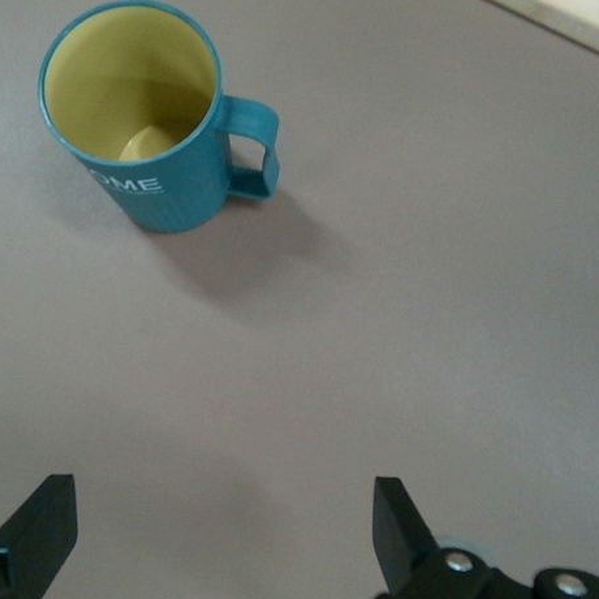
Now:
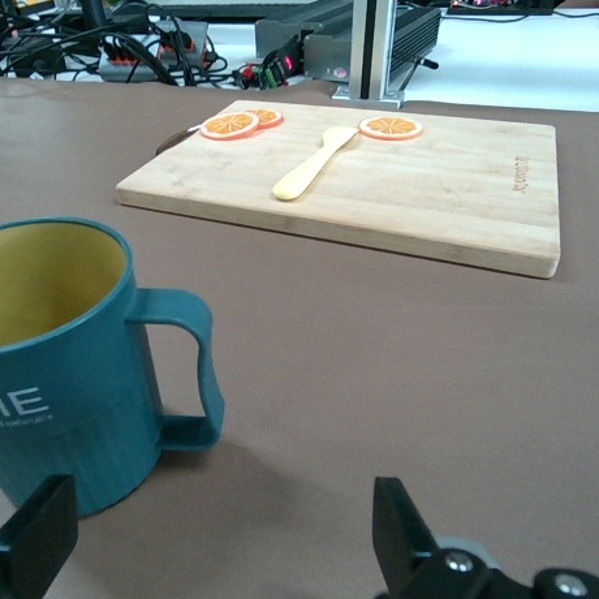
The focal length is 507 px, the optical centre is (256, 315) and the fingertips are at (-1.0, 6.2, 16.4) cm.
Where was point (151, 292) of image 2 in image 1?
[234, 101]
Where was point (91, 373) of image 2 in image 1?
[189, 168]
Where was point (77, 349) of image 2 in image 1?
[182, 159]
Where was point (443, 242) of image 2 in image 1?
out of view
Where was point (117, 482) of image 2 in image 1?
[198, 215]
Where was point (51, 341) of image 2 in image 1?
[165, 159]
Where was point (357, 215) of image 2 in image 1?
out of view
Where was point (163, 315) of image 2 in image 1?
[242, 129]
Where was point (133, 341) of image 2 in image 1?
[218, 143]
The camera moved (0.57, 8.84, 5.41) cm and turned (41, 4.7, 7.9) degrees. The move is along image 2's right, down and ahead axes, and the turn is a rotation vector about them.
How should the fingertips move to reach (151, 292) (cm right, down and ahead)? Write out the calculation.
Same point in image 1: (234, 101)
Lens distortion: small
Without the rotation = (234, 101) rotated by (-41, -4.7, -7.9) degrees = (189, 488)
Parallax in y = 488 - 292 = 196 px
Pixels from centre = 488 - 315 = 173 px
Depth = (focal length * move down - pixels from centre * move ahead) / parallax = (507 * 8.84 - 173 * 5.41) / 196 = (4481.88 - 935.93) / 196 = 3545.95 / 196 = 18.1 cm
Right of the camera = (x - centre x) * depth / focal length = (151 - 256) * 18.1 / 507 = -3.7 cm
Down from the camera = (y - centre y) * depth / focal length = (292 - 315) * 18.1 / 507 = -0.8 cm
From the fingertips = (right, down, depth) - fingertips = (-3.7, -0.8, 18.1) - (-1.0, 6.2, 16.4) = (-2.7, -7.0, 1.7) cm
Would closing now pinch that exact spot? no
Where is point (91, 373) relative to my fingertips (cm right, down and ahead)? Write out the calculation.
Same point in image 1: (189, 168)
Lens distortion: small
Without the rotation = (189, 168) rotated by (-41, -4.7, -7.9) degrees = (145, 565)
Parallax in y = 565 - 373 = 192 px
Pixels from centre = 565 - 315 = 250 px
Depth = (focal length * move down - pixels from centre * move ahead) / parallax = (507 * 8.84 - 250 * 5.41) / 192 = (4481.88 - 1352.5) / 192 = 3129.38 / 192 = 16.3 cm
Right of the camera = (x - centre x) * depth / focal length = (91 - 256) * 16.3 / 507 = -5.3 cm
Down from the camera = (y - centre y) * depth / focal length = (373 - 315) * 16.3 / 507 = 1.9 cm
From the fingertips = (right, down, depth) - fingertips = (-5.3, 1.9, 16.3) - (-1.0, 6.2, 16.4) = (-4.3, -4.3, -0.1) cm
Would closing now pinch that exact spot? no
